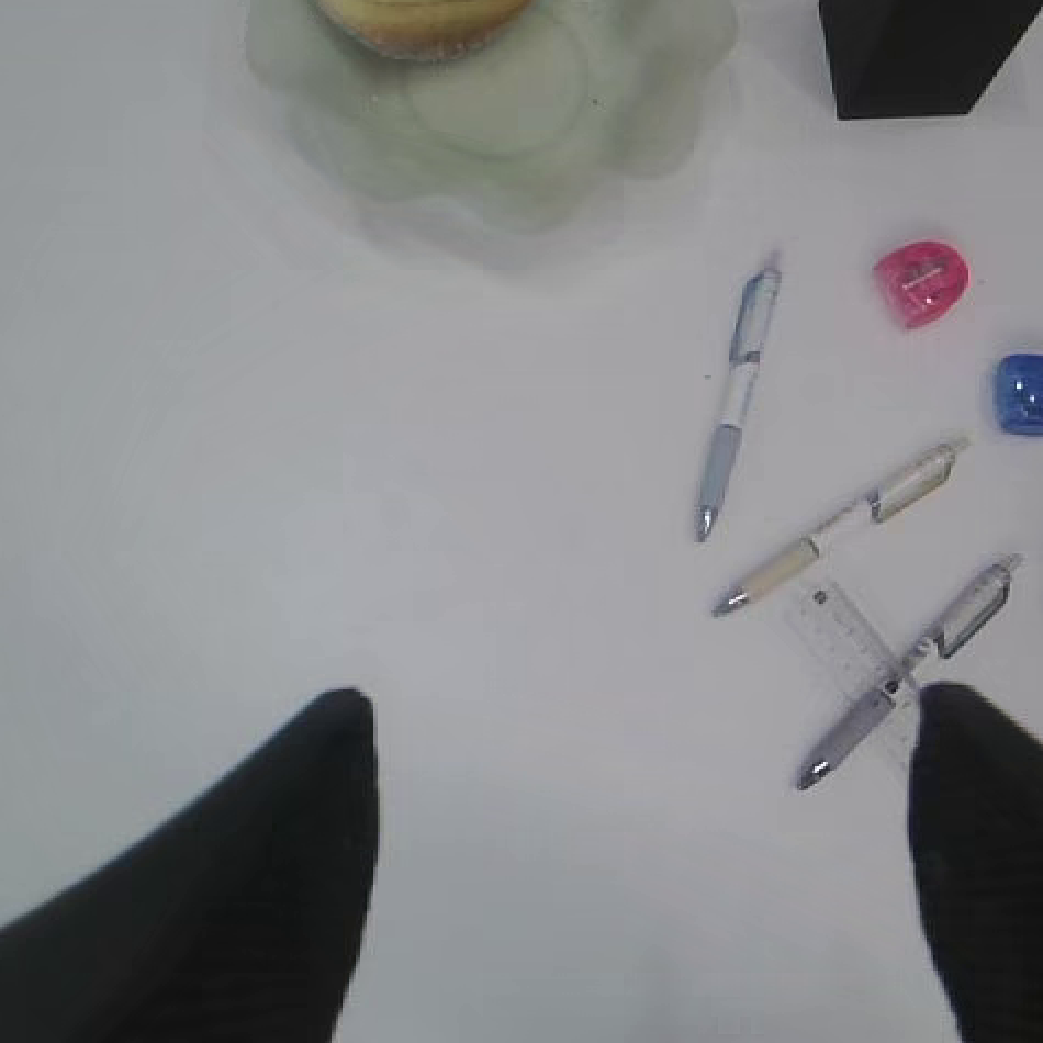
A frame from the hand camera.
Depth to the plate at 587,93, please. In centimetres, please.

~53.7 cm

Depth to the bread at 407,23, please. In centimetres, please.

~48.5 cm

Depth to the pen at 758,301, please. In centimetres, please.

~51.3 cm

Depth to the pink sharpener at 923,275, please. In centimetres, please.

~51.8 cm

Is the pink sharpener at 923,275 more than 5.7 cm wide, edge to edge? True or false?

False

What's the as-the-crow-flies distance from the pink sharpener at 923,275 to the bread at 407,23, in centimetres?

~26.4 cm

